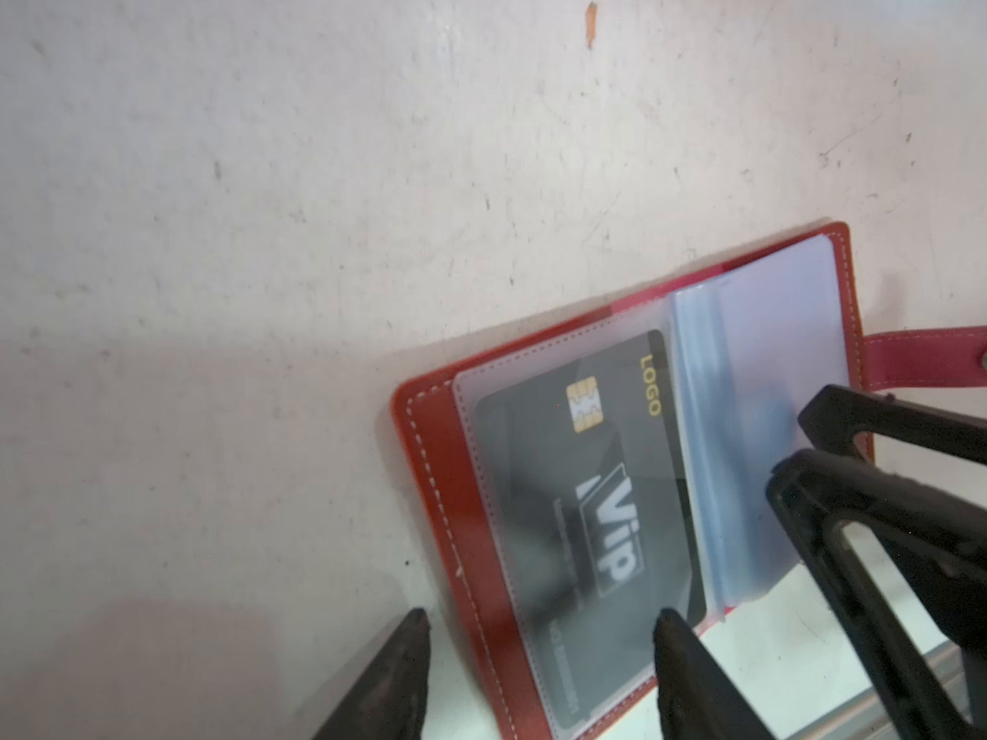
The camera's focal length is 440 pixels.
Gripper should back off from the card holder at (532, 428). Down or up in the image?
Down

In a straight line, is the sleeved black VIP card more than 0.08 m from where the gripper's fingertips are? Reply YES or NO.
NO

